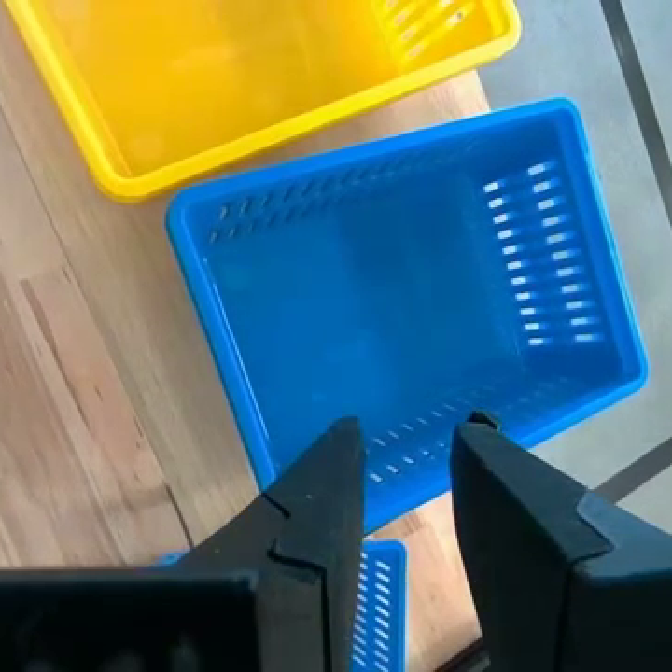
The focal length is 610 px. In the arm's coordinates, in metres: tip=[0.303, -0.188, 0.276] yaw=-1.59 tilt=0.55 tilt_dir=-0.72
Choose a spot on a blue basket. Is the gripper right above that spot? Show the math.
Blue basket: at (398, 280)
Where the gripper would land: (198, 391)
Gap right in the picture: about 0.063 m
Gap up in the picture: about 0.051 m
Picture right, in the arm's axes = (cos(yaw), sin(yaw)) = (cos(-1.59), sin(-1.59)) = (-0.019, -1.000)
Picture up, in the arm's axes = (-sin(yaw), cos(yaw)) = (1.000, -0.019)
Move = gap right * picture right + gap up * picture up = 0.063 * (-0.019, -1.000) + 0.051 * (1.000, -0.019) = (0.050, -0.064) m
Target = tip + move = (0.303, -0.188) + (0.050, -0.064) = (0.353, -0.252) m
Length of the move = sqrt(0.050^2 + (-0.064)^2) = 0.081 m
Lined up (within 0.02 m)? 0.081 >= 0.02, so no
